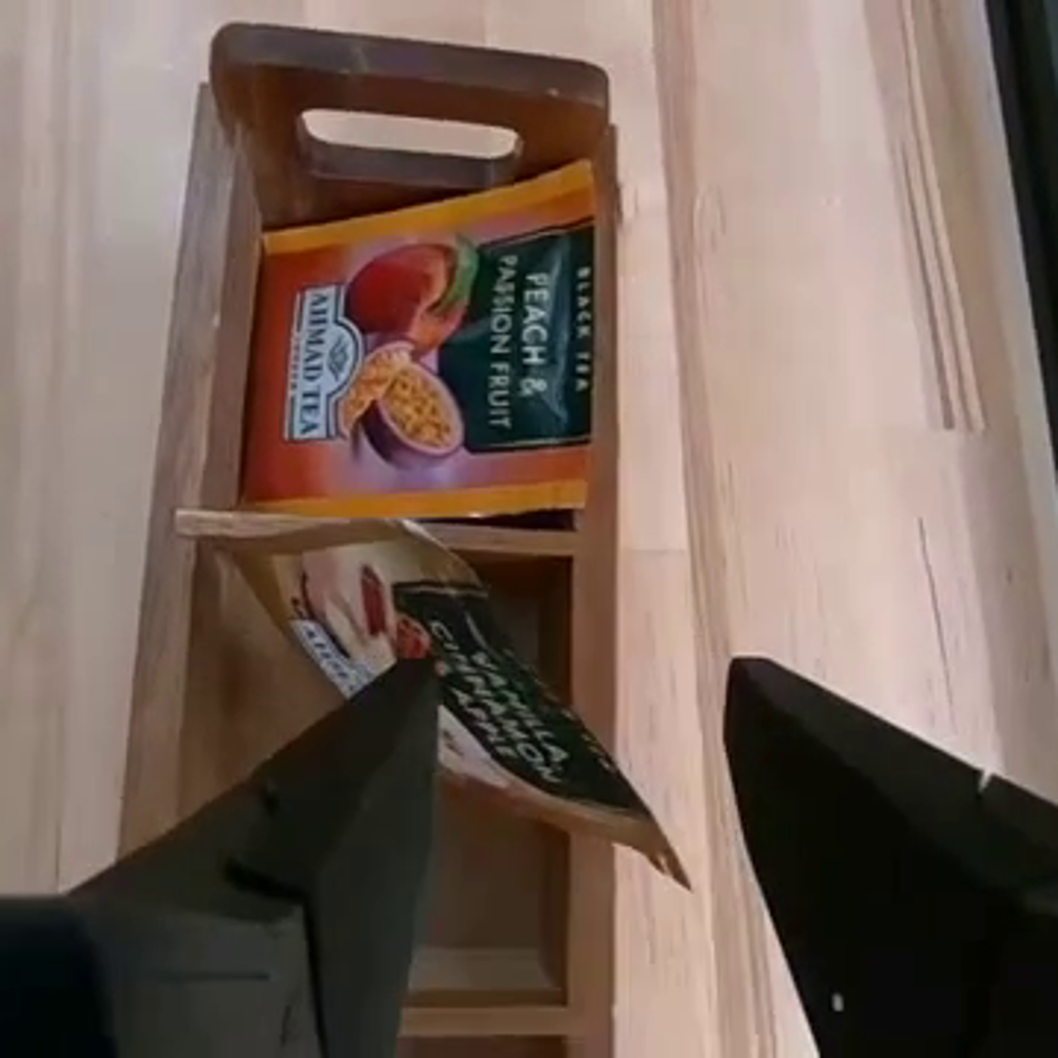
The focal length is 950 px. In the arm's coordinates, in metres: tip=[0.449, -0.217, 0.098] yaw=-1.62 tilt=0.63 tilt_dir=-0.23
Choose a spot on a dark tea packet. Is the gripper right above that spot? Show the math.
Dark tea packet: pixel (489, 683)
Spot straight below the gripper: (553, 713)
Offset right in the image ~ -0.009 m
Offset up in the image ~ 0.004 m
Image right, in the arm's axes = (cos(yaw), sin(yaw)) = (cos(-1.62), sin(-1.62)) = (-0.049, -0.999)
Image up, in the arm's axes = (-sin(yaw), cos(yaw)) = (0.999, -0.049)
Move = offset right * image right + offset up * image up = -0.009 * (-0.049, -0.999) + 0.004 * (0.999, -0.049) = (0.004, 0.009) m
Target = tip + move = (0.449, -0.217) + (0.004, 0.009) = (0.453, -0.208) m
Length of the move = sqrt(0.004**2 + 0.009**2) = 0.010 m
Lined up (within 0.02 m)? 0.010 < 0.02, so yes
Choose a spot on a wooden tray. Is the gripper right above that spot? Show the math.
Wooden tray: pixel (204, 559)
Spot straight below the gripper: (553, 713)
Offset right in the image ~ -0.055 m
Offset up in the image ~ 0.026 m
Image right, in the arm's axes = (cos(yaw), sin(yaw)) = (cos(-1.62), sin(-1.62)) = (-0.049, -0.999)
Image up, in the arm's axes = (-sin(yaw), cos(yaw)) = (0.999, -0.049)
Move = offset right * image right + offset up * image up = -0.055 * (-0.049, -0.999) + 0.026 * (0.999, -0.049) = (0.029, 0.054) m
Target = tip + move = (0.449, -0.217) + (0.029, 0.054) = (0.478, -0.163) m
Length of the move = sqrt(0.029**2 + 0.054**2) = 0.061 m
Lined up (within 0.02 m)? 0.061 >= 0.02, so no
